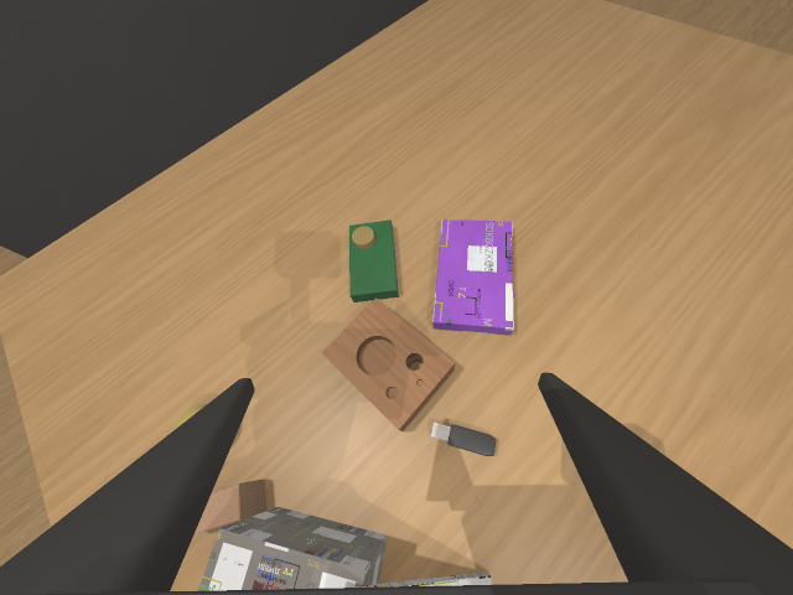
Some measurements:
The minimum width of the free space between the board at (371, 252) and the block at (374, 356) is 1.3 cm.
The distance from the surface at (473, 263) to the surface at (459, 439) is 16.6 cm.
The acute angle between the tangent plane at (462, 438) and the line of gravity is 90°.
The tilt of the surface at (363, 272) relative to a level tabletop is 0°.
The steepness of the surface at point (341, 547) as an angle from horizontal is 90°.
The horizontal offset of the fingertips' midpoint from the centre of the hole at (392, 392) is 3.4 cm.
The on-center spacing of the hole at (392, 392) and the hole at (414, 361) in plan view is 3.3 cm.
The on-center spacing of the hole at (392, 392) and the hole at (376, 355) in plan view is 3.6 cm.
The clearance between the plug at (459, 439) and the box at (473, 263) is 8.8 cm.
